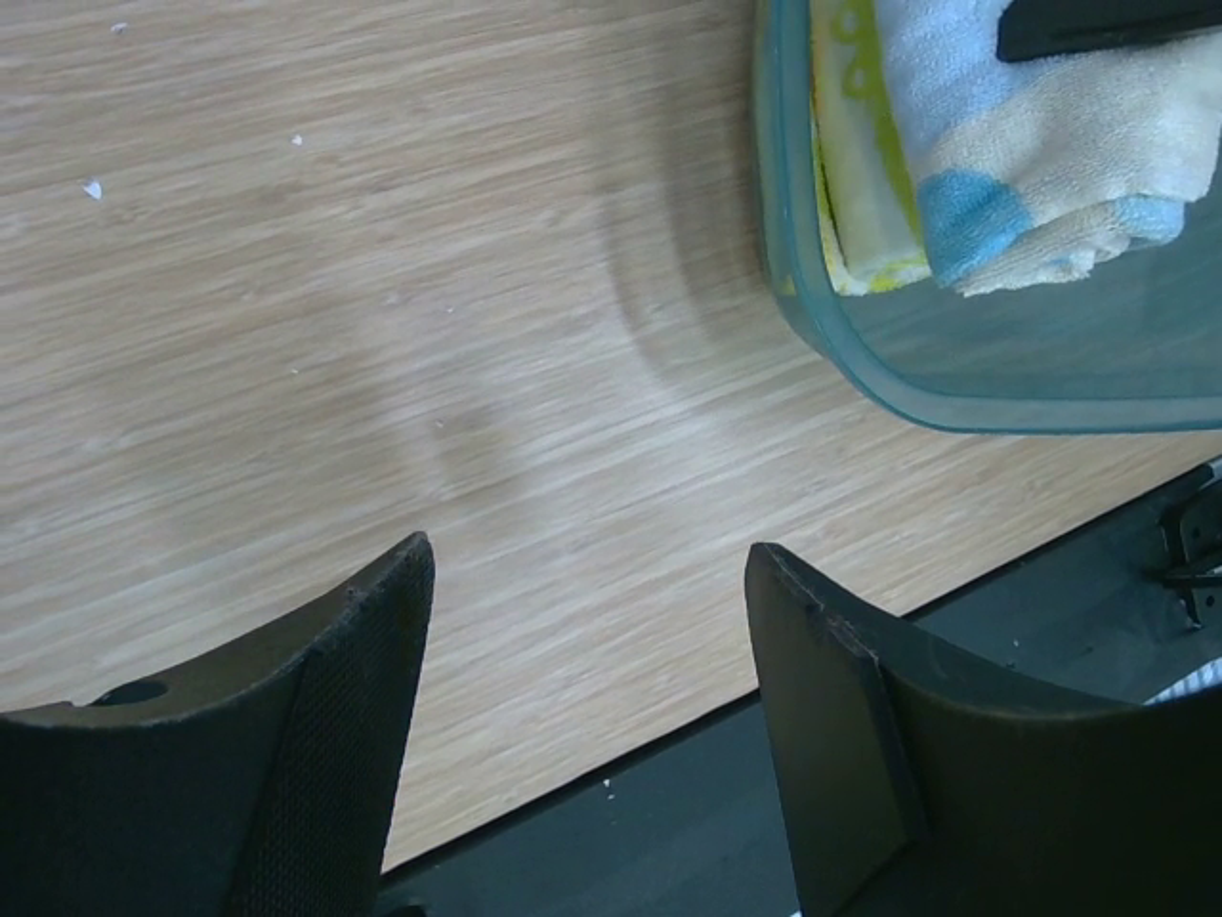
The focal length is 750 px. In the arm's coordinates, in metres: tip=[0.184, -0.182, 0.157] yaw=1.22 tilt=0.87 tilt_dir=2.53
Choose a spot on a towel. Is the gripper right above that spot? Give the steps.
Towel: at (1058, 163)
Going straight down, the gripper lands at: (488, 494)
Offset right in the picture ~ 0.133 m
Offset up in the picture ~ 0.097 m
Picture right, in the arm's axes = (cos(yaw), sin(yaw)) = (cos(1.22), sin(1.22)) = (0.344, 0.939)
Picture up, in the arm's axes = (-sin(yaw), cos(yaw)) = (-0.939, 0.344)
Move = offset right * picture right + offset up * picture up = 0.133 * (0.344, 0.939) + 0.097 * (-0.939, 0.344) = (-0.045, 0.158) m
Target = tip + move = (0.184, -0.182) + (-0.045, 0.158) = (0.139, -0.024) m
Distance to move = sqrt((-0.045)**2 + 0.158**2) = 0.164 m
Lined up (within 0.02 m)? 0.164 >= 0.02, so no
